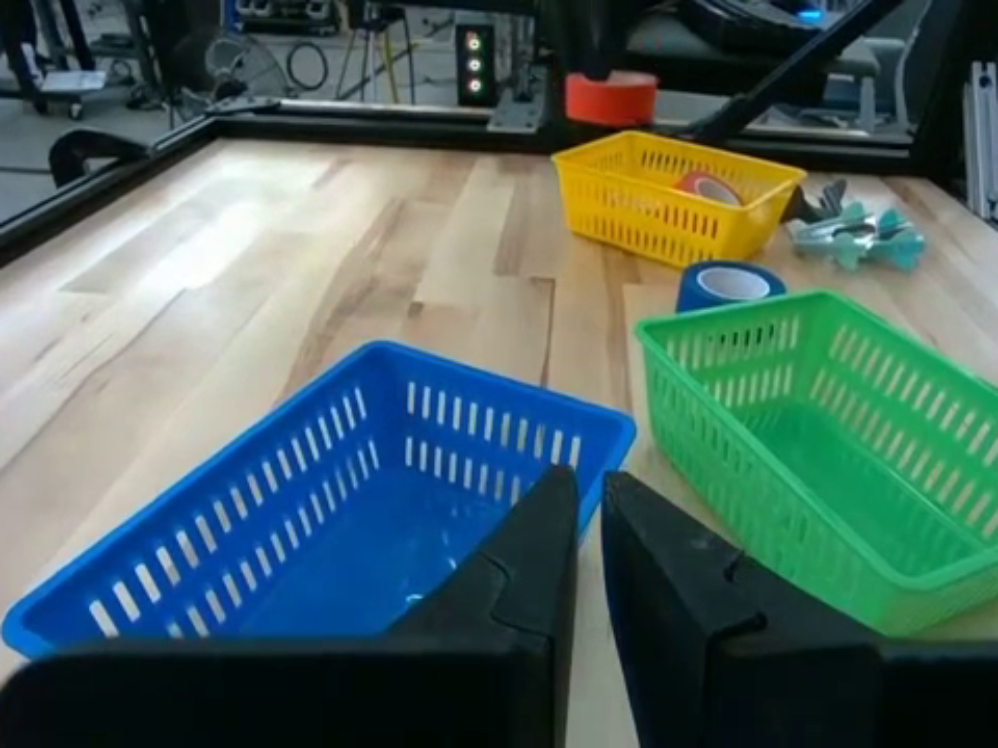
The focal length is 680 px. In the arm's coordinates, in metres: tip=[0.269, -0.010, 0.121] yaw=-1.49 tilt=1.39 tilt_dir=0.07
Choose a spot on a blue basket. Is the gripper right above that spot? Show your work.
Blue basket: pixel (298, 541)
Spot straight below the gripper: below the picture
Offset right in the picture ~ -0.090 m
Offset up in the picture ~ 0.102 m
Picture right, in the arm's axes = (cos(yaw), sin(yaw)) = (cos(-1.49), sin(-1.49)) = (0.081, -0.997)
Picture up, in the arm's axes = (-sin(yaw), cos(yaw)) = (0.997, 0.081)
Move = offset right * picture right + offset up * picture up = -0.090 * (0.081, -0.997) + 0.102 * (0.997, 0.081) = (0.094, 0.098) m
New position = tip + move = (0.269, -0.010) + (0.094, 0.098) = (0.363, 0.088) m
Length of the move = sqrt(0.094**2 + 0.098**2) = 0.136 m
Lined up (within 0.02 m)? 0.136 >= 0.02, so no
